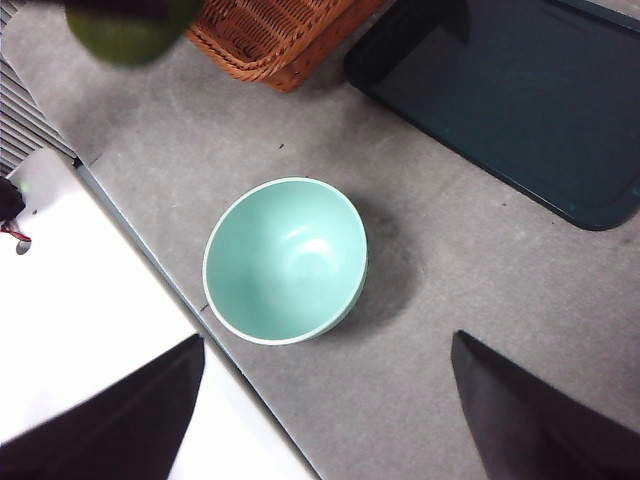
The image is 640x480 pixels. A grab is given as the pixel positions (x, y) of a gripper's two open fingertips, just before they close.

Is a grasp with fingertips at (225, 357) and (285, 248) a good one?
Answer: Yes

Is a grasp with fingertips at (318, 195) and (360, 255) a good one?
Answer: No

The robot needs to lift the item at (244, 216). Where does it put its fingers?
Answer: [[234, 344], [290, 274]]

